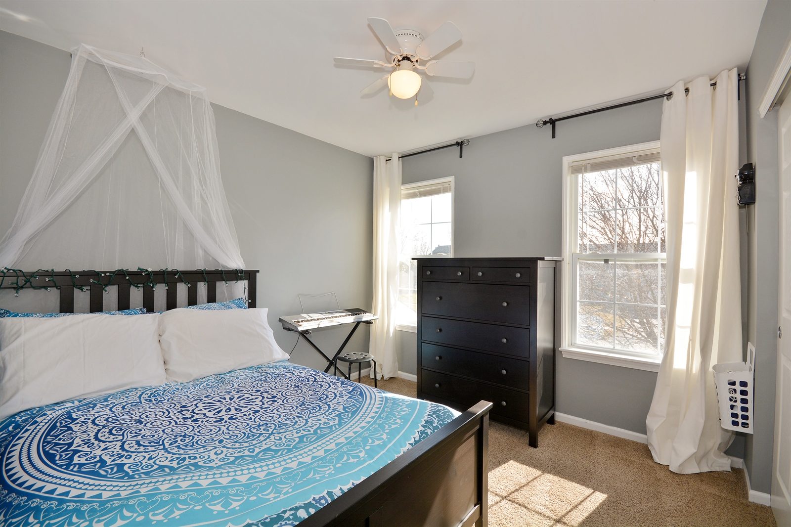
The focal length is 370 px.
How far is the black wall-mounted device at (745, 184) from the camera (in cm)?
206.1
